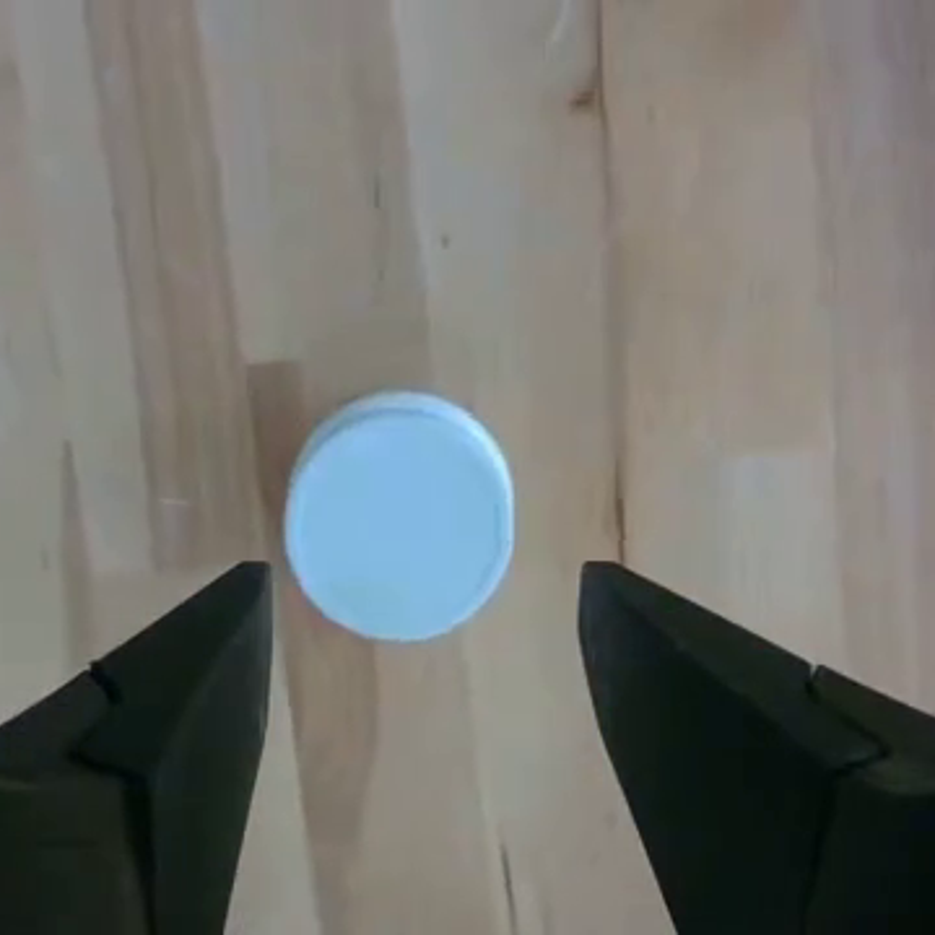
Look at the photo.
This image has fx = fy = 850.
The approach depth from the fingertips to the sixth bottle is about 2 cm.
